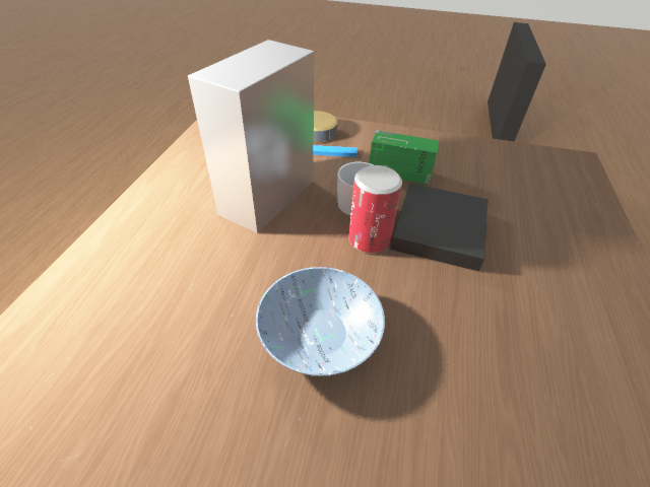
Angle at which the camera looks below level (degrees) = 45
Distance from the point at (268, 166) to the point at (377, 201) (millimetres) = 174
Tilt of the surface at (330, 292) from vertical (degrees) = 55
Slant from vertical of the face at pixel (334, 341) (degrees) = 90
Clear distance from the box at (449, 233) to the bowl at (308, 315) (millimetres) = 111
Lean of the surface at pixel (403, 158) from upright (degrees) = 0
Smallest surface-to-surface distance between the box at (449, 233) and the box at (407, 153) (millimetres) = 45
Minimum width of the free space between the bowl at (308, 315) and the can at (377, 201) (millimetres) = 80
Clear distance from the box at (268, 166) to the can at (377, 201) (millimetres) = 126
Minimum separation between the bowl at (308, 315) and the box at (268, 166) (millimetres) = 133
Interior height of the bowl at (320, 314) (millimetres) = 37
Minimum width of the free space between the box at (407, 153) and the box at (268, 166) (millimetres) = 109
